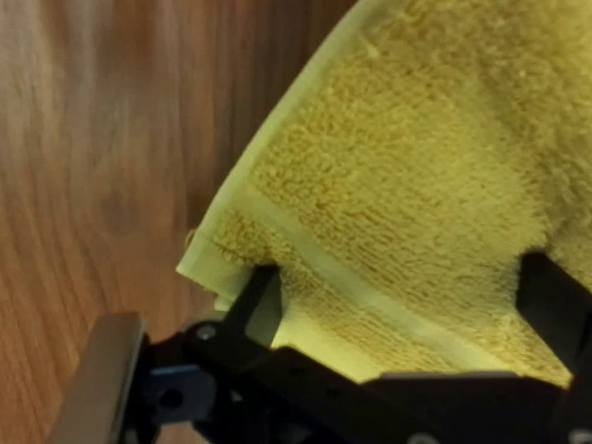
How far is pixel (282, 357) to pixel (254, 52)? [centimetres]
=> Approx. 8.1 centimetres.
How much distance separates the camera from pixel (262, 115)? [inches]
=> Approx. 5.2 inches.
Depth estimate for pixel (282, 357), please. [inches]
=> Approx. 3.7 inches.
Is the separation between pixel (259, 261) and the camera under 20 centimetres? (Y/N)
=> Y.
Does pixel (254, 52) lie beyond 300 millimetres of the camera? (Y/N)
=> N.
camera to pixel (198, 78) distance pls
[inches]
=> Approx. 5.0 inches.
